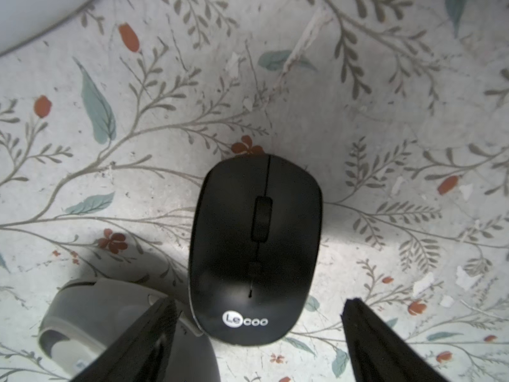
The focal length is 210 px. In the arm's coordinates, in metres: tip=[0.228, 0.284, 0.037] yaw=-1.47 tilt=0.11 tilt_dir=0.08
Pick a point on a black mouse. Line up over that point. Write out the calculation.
Black mouse: at (255, 244)
Spot straight below the gripper: (262, 309)
Gap right in the image ≈ -0.003 m
Gap up in the image ≈ 0.029 m
Image right, in the arm's axes = (cos(yaw), sin(yaw)) = (cos(-1.47), sin(-1.47)) = (0.101, -0.995)
Image up, in the arm's axes = (-sin(yaw), cos(yaw)) = (0.995, 0.101)
Move = gap right × image right + gap up × image up = -0.003 × (0.101, -0.995) + 0.029 × (0.995, 0.101) = (0.029, 0.006) m
Target = tip + move = (0.228, 0.284) + (0.029, 0.006) = (0.257, 0.290) m
Distance to move = √(0.029² + 0.006²) = 0.030 m
Already lined up (within 0.02 m)? 0.030 ≥ 0.02, so no
